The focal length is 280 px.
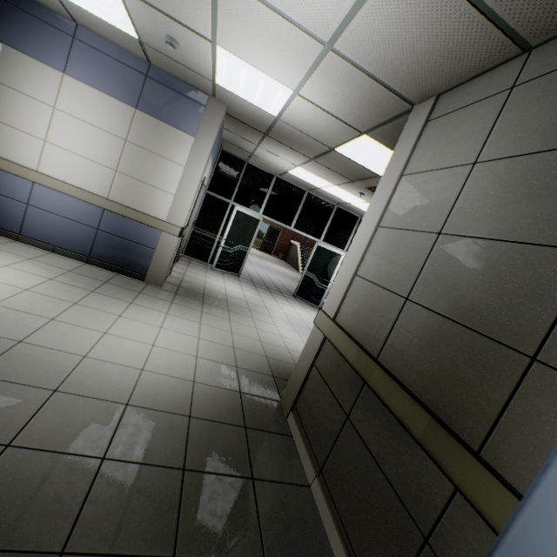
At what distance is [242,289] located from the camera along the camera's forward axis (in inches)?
291

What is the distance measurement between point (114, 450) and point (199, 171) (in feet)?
13.5

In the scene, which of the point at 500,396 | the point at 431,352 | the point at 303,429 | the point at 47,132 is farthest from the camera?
the point at 47,132

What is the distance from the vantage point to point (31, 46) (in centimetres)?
388

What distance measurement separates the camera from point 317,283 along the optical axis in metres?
8.98

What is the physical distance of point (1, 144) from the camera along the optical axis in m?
4.07

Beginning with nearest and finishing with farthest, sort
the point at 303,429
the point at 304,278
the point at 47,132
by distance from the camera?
1. the point at 303,429
2. the point at 47,132
3. the point at 304,278

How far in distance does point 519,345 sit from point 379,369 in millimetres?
808

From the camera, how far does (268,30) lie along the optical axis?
2465 millimetres

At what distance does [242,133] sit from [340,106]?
122 inches

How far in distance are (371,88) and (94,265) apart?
187 inches

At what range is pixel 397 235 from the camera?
227 cm

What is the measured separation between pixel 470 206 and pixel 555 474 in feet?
4.60

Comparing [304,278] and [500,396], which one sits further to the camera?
[304,278]

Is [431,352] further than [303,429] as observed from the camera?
No

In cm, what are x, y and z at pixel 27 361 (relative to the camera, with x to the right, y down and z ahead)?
(-198, 66, 220)

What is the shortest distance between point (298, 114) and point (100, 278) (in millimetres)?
3805

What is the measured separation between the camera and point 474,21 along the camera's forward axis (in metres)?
1.66

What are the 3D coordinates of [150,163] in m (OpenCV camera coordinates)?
(-2.08, -1.88, 4.54)

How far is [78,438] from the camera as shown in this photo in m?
1.78

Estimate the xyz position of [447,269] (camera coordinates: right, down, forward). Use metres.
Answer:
(1.04, -0.06, 1.71)

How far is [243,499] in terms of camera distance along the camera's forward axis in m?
1.83

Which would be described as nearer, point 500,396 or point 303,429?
point 500,396
